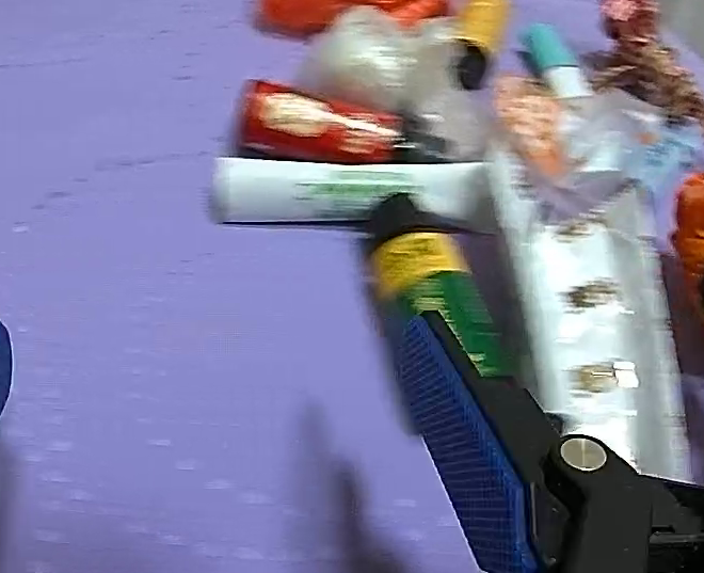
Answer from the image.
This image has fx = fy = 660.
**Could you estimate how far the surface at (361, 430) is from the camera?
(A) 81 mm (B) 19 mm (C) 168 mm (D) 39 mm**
C

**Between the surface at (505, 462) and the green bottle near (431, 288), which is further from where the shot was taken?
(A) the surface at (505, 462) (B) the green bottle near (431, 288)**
B

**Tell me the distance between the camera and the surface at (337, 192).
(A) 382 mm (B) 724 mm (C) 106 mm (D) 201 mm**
D

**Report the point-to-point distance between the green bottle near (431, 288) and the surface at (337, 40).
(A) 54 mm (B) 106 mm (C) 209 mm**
B

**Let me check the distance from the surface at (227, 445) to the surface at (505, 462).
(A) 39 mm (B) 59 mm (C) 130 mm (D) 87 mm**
D

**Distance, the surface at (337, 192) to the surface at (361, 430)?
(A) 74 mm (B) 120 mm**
A

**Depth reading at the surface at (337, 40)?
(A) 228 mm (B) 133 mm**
A

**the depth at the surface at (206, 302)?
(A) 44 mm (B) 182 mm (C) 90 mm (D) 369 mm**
B

